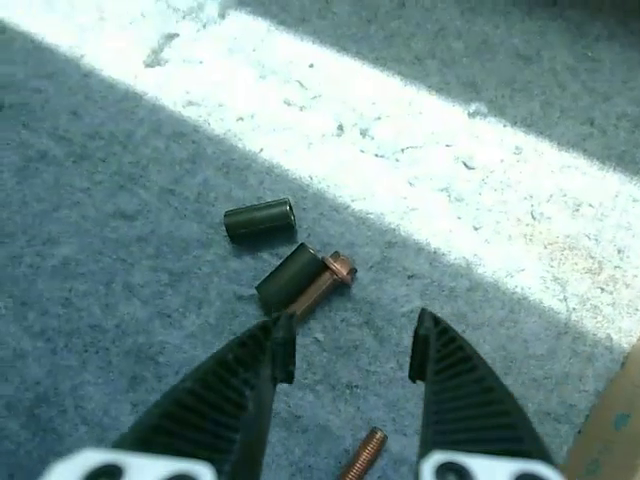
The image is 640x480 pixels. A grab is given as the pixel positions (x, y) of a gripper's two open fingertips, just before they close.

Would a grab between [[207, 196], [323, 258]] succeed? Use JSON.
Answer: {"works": false, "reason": "blocked"}

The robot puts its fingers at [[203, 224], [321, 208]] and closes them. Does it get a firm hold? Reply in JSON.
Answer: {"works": true}

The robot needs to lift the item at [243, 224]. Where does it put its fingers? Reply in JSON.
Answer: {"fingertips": [[205, 277], [315, 169]]}

